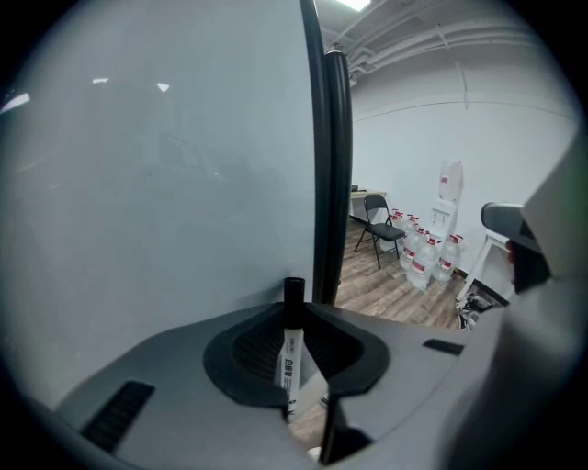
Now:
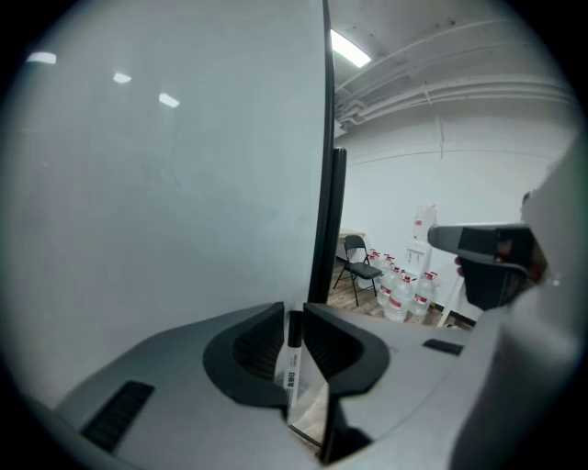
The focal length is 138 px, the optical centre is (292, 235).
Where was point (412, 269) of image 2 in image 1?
[438, 231]
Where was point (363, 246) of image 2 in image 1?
[385, 206]
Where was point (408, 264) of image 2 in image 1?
[433, 225]
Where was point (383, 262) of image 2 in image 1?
[406, 222]
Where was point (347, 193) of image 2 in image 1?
[365, 149]
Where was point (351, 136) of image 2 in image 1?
[362, 86]
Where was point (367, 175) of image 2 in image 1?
[385, 128]
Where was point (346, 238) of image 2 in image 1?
[367, 198]
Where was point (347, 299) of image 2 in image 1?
[369, 262]
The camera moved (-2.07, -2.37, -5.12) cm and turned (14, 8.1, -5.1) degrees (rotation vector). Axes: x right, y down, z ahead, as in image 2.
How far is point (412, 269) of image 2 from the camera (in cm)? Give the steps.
Match in image 1: (438, 231)
Lens distortion: too large to triangulate
Depth by eye ≈ 150.1 cm
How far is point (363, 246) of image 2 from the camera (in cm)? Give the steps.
Match in image 1: (385, 206)
Lens distortion: too large to triangulate
Depth by eye ≈ 192.7 cm
